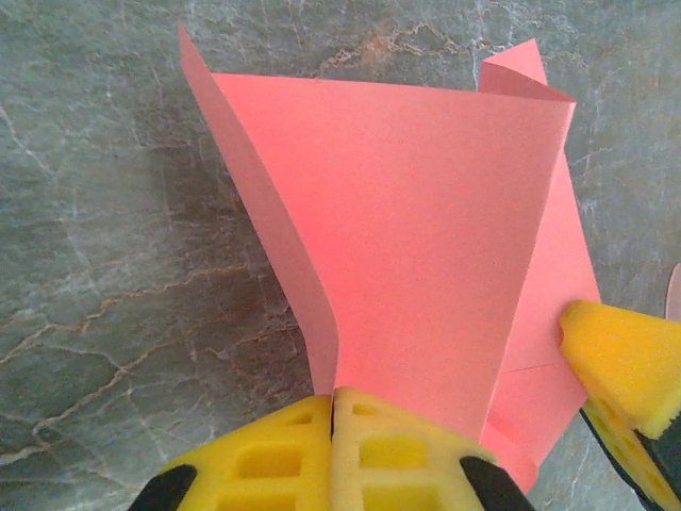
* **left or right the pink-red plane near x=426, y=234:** Right.
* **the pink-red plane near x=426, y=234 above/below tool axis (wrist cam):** Up by 0.032 m.
